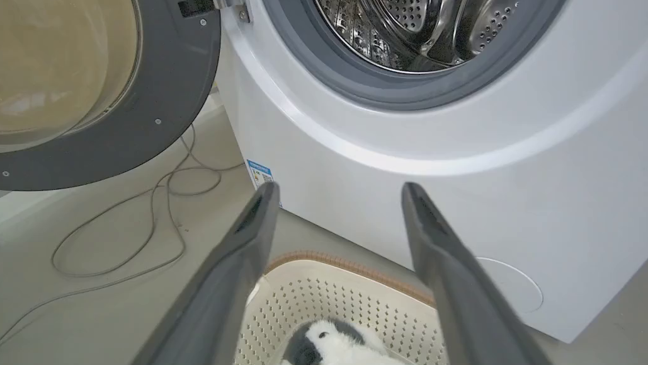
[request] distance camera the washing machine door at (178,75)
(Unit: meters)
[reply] 0.42 m
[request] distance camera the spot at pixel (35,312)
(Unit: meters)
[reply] 0.59 m
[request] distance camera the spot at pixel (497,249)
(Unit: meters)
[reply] 0.37 m
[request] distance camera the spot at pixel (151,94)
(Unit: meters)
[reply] 0.42 m
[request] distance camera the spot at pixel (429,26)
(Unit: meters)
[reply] 0.64 m
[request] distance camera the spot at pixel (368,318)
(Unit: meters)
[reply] 0.44 m
